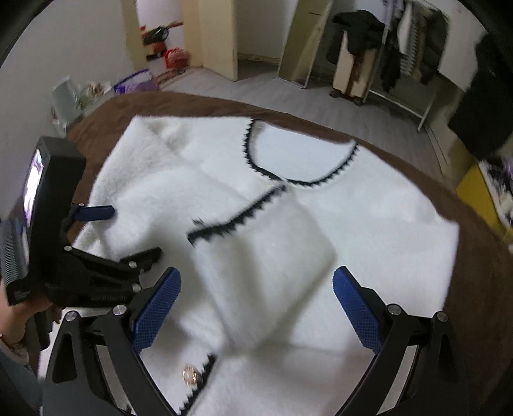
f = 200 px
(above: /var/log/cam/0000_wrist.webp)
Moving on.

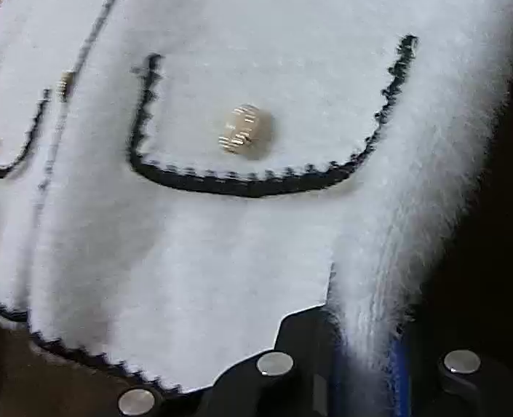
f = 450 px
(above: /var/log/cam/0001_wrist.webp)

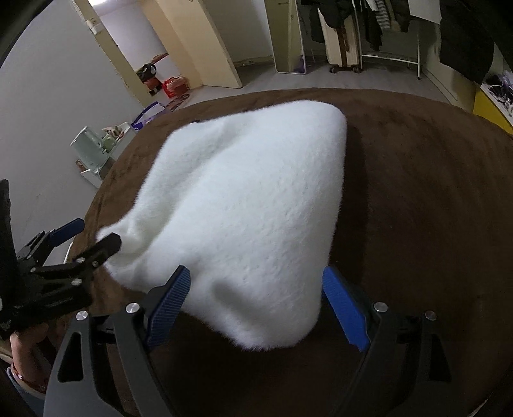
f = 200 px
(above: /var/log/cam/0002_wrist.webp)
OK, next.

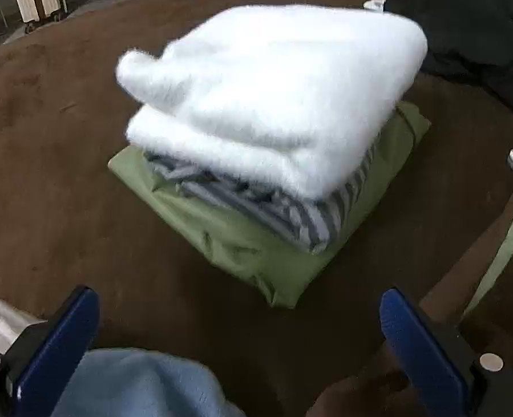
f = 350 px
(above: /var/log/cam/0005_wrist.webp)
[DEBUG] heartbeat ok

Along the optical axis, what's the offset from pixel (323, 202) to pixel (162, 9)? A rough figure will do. 387 mm
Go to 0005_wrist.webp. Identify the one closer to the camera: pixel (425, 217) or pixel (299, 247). pixel (299, 247)
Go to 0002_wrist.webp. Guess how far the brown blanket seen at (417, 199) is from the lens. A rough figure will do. 188 mm
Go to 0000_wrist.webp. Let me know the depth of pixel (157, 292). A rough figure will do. 79 mm
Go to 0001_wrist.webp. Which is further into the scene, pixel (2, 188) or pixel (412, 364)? pixel (2, 188)
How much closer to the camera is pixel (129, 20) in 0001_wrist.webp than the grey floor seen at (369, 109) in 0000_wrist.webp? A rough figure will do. 1003 mm
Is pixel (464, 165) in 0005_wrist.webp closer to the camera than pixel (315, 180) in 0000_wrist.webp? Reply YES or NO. NO
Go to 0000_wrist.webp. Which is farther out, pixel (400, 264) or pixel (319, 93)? pixel (319, 93)
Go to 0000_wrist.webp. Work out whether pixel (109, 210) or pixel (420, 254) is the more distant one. pixel (109, 210)
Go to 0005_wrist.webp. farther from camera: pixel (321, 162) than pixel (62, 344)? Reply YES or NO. YES
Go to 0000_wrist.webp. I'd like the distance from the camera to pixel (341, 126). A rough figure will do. 1058 mm
